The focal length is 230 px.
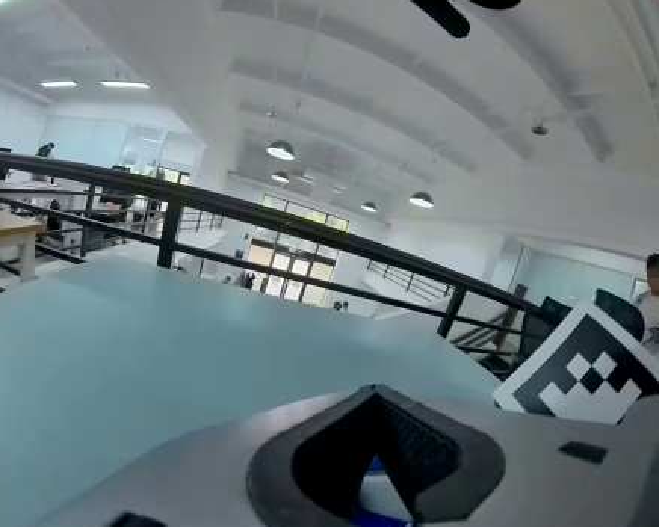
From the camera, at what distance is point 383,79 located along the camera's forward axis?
3.24 m

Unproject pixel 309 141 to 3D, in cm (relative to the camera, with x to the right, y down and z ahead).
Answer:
(-53.4, -333.1, 575.2)

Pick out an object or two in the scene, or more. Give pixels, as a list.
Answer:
- plate (375, 523)

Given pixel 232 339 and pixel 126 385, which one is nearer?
pixel 126 385

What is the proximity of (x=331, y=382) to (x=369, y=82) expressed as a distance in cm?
463.4

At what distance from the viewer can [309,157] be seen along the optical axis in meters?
6.39

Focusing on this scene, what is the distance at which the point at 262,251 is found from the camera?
7217 mm

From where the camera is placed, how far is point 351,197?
783.9 cm

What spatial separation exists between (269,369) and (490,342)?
4.29m

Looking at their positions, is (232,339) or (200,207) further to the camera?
(200,207)

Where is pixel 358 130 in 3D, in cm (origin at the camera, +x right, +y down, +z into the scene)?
(69.6, -309.5, 486.5)

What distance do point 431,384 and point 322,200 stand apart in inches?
287.40

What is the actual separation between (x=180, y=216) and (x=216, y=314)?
54.5 cm

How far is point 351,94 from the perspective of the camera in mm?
3831

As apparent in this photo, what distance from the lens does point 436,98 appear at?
10.708ft

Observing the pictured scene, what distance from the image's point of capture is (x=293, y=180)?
273.94 inches

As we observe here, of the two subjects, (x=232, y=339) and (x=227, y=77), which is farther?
(x=227, y=77)

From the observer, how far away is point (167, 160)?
4.63m
